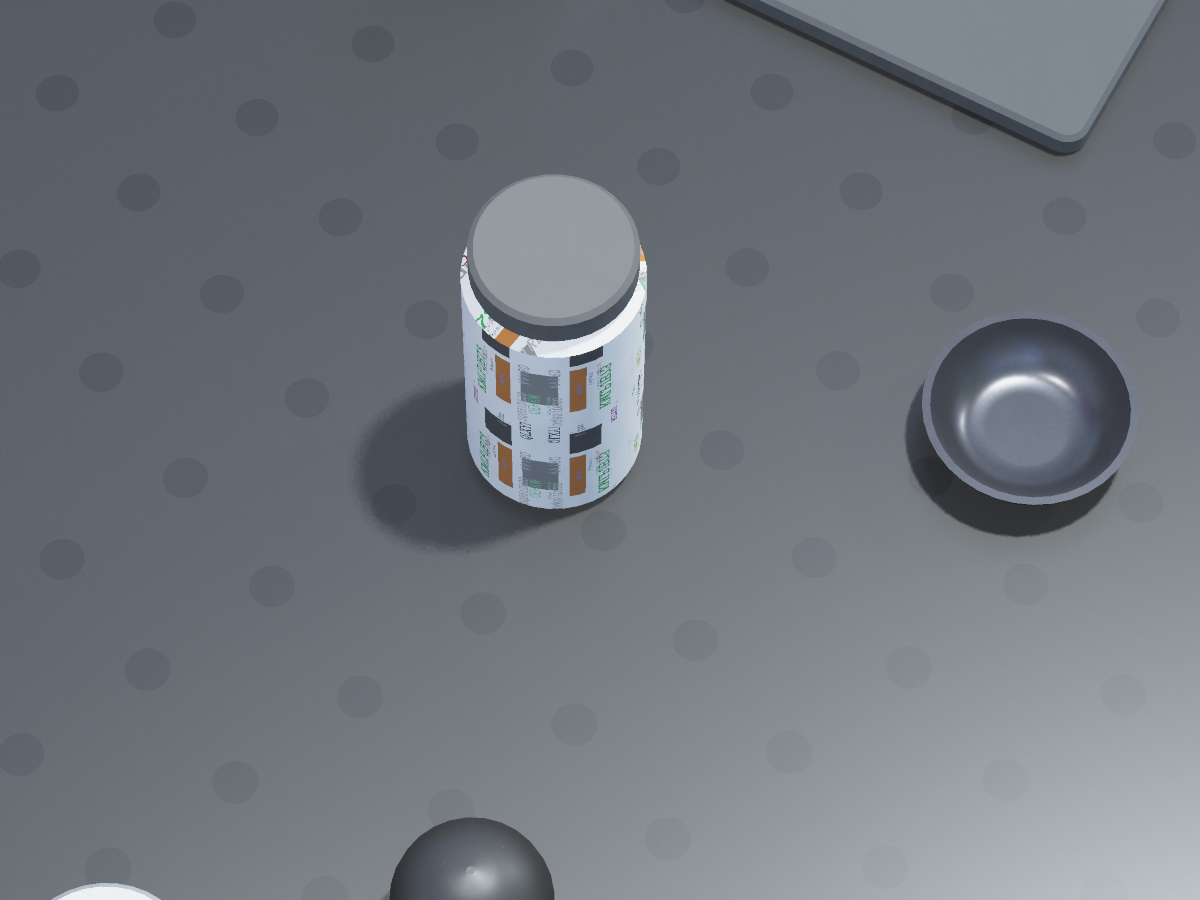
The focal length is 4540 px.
Please verify whether the lens is less than 2 meters from the jar @ (554,341).

yes

Estimate the true distance between the jar @ (554,341) and the bowl @ (1030,408). Measure in meters.

0.22

How much distance separates the camera from the surface at (231,378), in meters?

1.68

What depth would a depth sensor at the camera report for the bowl @ (1030,408), in meters?

1.67

Is the camera more than 1 meter away from the surface at (1193,12)?

yes

What distance separates the surface at (1193,12) from the surface at (129,630), in meters?

0.48

Between the surface at (961,103) and the surface at (231,304), how far is it, in meters?

0.29

depth of the surface at (961,103)
Measure in meters.

1.73

